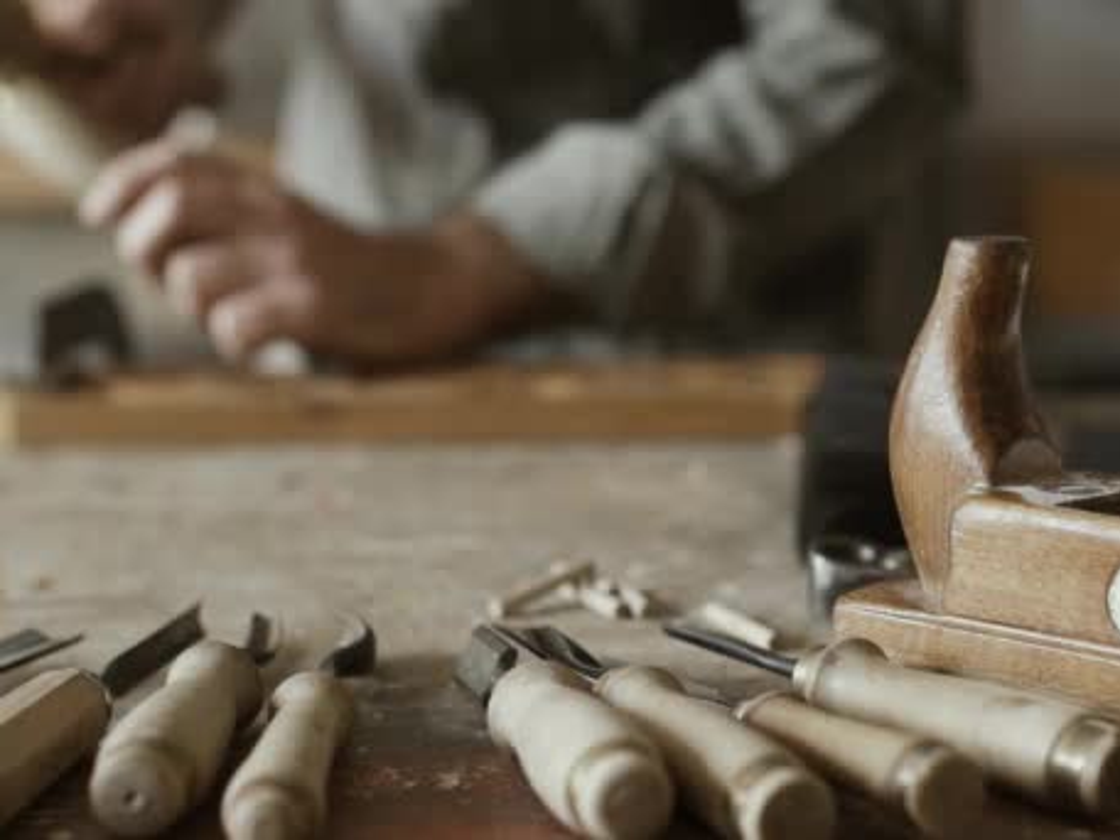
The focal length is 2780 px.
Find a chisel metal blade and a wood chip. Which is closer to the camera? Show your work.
Chisel metal blade: pixel (153, 652), depth ≈ 102.2 cm
Wood chip: pixel (539, 588), depth ≈ 112.5 cm
Depths: 102.2 < 112.5
Closer: chisel metal blade
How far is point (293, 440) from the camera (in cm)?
149.1
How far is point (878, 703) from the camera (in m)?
0.91
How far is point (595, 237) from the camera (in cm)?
165.7
